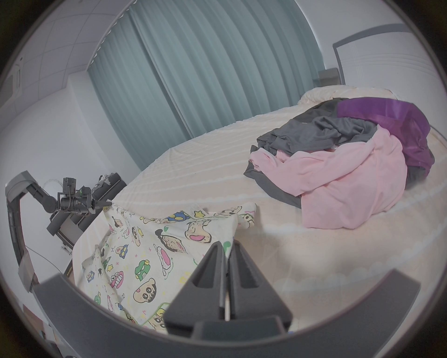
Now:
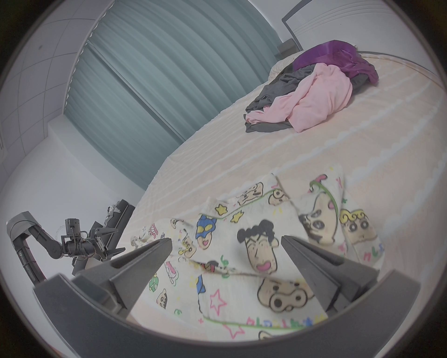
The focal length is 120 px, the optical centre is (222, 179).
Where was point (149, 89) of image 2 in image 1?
[172, 73]
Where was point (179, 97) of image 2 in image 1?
[200, 91]
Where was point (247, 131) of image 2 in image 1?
[246, 173]
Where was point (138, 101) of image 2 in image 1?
[159, 82]
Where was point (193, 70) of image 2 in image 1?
[223, 68]
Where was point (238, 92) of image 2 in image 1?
[262, 105]
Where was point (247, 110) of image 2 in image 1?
[258, 142]
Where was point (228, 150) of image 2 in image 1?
[213, 192]
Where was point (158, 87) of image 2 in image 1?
[182, 74]
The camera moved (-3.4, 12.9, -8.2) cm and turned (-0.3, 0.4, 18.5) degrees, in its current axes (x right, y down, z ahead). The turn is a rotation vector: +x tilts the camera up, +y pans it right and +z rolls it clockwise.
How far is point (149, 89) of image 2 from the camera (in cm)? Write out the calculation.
Same point in image 1: (172, 73)
Lens distortion: too large to triangulate
Depth by eye ≈ 114.3 cm
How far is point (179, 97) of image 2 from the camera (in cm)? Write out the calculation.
Same point in image 1: (200, 91)
Lens distortion: too large to triangulate
Depth by eye ≈ 124.3 cm
